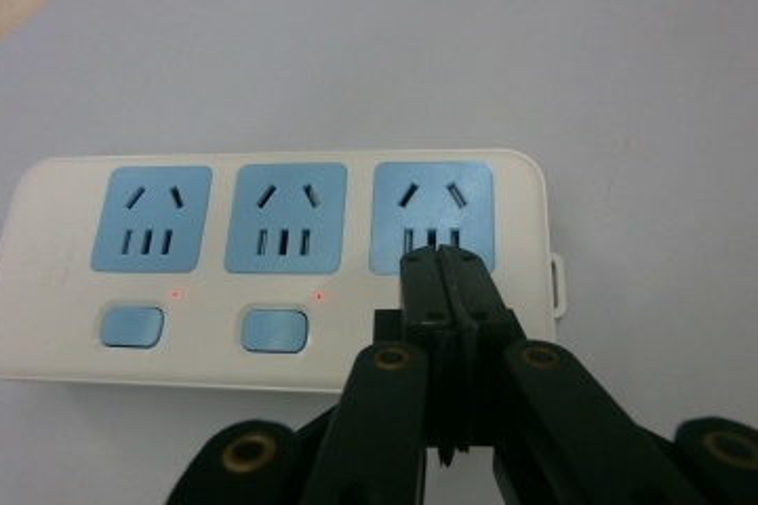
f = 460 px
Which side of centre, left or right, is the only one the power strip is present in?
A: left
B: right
A: left
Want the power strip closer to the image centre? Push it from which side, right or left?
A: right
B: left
B: left
